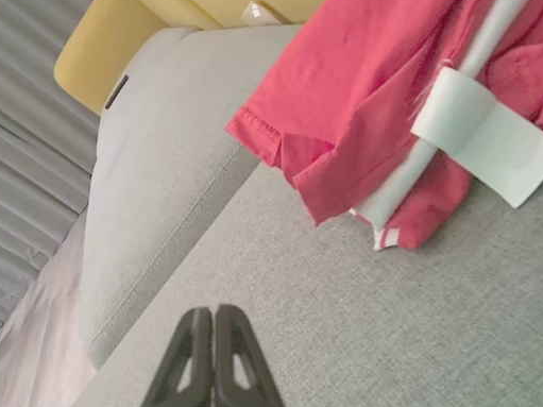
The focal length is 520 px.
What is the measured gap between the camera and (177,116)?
0.879 meters

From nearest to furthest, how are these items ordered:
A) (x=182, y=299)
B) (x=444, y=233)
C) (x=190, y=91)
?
1. (x=444, y=233)
2. (x=182, y=299)
3. (x=190, y=91)

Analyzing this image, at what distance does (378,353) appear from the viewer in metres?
0.201

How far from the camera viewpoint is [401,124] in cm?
21.7

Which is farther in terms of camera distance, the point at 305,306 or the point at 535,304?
the point at 305,306

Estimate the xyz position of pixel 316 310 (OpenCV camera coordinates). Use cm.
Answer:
(2.1, 5.0, 24.4)

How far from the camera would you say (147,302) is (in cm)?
66.4

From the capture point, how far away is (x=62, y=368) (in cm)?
192.1

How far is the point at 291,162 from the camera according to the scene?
0.238 meters

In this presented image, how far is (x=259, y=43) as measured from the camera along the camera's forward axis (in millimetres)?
814

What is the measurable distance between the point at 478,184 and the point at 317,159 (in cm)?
6.4

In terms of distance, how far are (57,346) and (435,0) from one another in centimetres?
230.5

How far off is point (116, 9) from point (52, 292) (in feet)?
5.268

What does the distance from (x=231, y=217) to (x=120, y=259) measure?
13.41 inches

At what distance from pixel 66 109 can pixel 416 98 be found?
3.812 meters

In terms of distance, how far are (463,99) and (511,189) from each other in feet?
0.121

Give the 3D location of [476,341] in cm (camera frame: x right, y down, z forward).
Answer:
(6.8, 4.6, 17.7)

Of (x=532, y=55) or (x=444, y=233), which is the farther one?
(x=444, y=233)

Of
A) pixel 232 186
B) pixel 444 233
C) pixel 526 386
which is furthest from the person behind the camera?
pixel 232 186

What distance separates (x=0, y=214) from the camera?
12.180ft

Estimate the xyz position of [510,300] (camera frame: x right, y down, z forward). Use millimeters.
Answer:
(78, 32, 179)

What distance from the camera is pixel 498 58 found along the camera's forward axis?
0.210 meters

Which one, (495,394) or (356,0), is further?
(356,0)
